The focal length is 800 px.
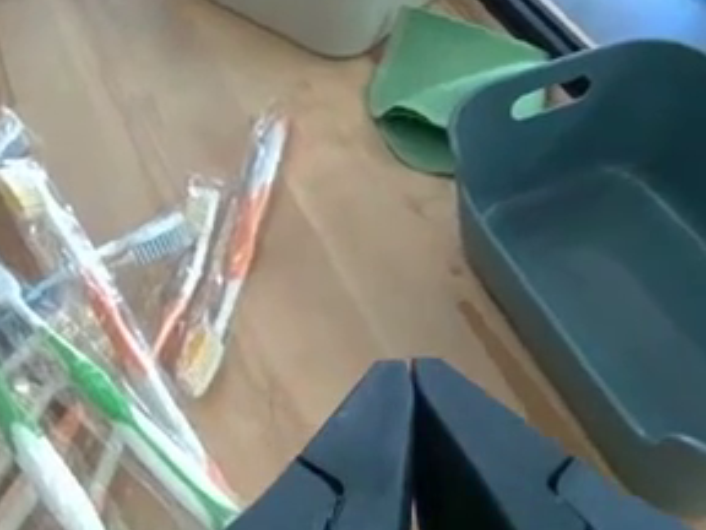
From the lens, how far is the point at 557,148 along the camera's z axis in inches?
15.98

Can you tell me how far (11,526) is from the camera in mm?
300

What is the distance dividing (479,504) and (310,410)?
0.918 feet

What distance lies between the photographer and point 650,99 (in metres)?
0.398

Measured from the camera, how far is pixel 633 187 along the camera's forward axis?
1.392ft

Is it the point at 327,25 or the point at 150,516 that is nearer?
the point at 150,516

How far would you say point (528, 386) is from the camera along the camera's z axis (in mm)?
356

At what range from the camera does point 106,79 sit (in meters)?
0.477

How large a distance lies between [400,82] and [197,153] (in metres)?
0.127

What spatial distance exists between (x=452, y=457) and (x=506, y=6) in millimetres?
482

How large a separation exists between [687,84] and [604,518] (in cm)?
36.9

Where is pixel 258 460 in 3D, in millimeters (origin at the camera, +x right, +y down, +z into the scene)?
(-39, 81, 332)

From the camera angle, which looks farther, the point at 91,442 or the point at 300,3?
the point at 300,3

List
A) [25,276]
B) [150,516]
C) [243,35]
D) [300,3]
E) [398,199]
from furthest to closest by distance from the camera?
[243,35]
[300,3]
[398,199]
[25,276]
[150,516]

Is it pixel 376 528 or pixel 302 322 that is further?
pixel 302 322

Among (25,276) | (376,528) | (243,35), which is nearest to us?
(376,528)

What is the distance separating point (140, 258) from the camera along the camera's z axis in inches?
14.52

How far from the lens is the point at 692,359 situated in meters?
0.361

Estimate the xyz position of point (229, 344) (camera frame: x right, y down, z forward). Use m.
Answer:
(-0.057, 0.036, 0.365)

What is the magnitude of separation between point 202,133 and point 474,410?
1.274 feet

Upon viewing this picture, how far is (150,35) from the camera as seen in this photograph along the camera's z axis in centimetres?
50.5

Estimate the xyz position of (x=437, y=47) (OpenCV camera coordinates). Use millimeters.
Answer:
(51, -132, 481)
